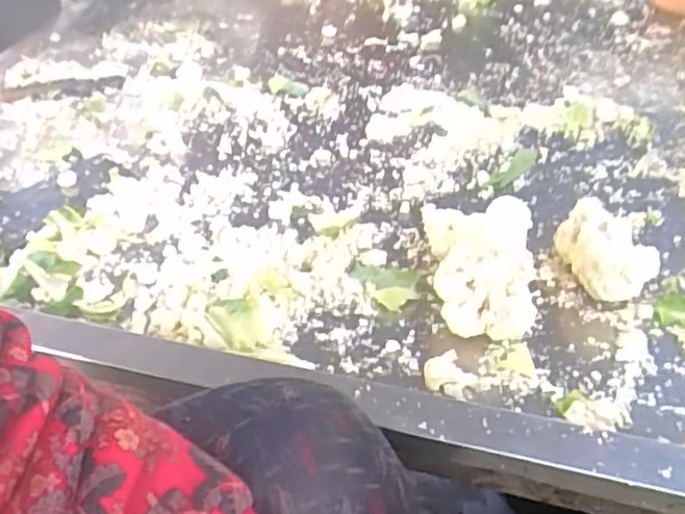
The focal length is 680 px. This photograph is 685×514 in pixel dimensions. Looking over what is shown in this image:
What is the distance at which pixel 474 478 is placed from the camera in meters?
0.473

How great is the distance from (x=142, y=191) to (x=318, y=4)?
1.939 feet

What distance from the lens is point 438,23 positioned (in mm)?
1091

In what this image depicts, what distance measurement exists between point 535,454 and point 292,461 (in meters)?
0.145

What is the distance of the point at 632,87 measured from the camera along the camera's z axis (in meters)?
0.884

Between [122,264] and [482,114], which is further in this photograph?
[482,114]

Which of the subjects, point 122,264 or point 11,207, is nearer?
point 122,264

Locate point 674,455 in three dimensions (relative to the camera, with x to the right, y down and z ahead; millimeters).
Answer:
(181, 108, 369)

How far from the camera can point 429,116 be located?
0.828m

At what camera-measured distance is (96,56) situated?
100.3 centimetres

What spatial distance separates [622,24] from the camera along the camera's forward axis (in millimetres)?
1051

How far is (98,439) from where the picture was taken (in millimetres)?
272

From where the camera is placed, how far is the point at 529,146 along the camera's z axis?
769 millimetres

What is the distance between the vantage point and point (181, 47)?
101.1cm

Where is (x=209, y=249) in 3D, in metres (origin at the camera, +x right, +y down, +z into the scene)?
(-0.125, -0.007, 0.636)

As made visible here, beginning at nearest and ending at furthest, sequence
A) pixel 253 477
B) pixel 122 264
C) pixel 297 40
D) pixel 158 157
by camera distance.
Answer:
1. pixel 253 477
2. pixel 122 264
3. pixel 158 157
4. pixel 297 40

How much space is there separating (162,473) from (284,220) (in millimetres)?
429

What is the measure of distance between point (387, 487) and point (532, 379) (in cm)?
19.7

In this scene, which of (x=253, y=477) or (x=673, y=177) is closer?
(x=253, y=477)

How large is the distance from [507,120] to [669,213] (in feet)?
0.747

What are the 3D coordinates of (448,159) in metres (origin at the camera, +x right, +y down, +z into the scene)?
(0.116, -0.107, 0.745)

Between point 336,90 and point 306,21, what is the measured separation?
28.8 cm

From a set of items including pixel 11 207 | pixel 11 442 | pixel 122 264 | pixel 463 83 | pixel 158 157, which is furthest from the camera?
pixel 463 83
